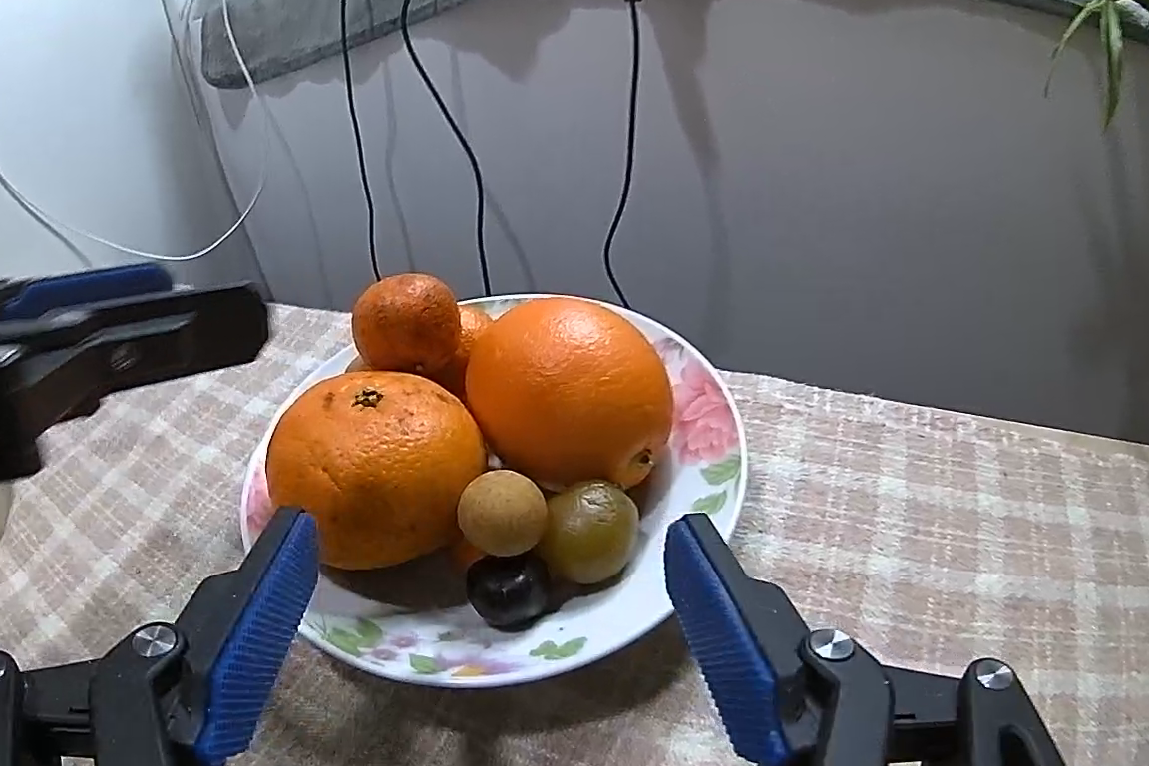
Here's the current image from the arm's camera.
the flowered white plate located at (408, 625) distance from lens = 17.2 centimeters
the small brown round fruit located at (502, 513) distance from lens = 16.3 centimeters
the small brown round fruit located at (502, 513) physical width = 2.5 centimeters
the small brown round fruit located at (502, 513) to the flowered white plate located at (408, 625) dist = 4.9 centimeters
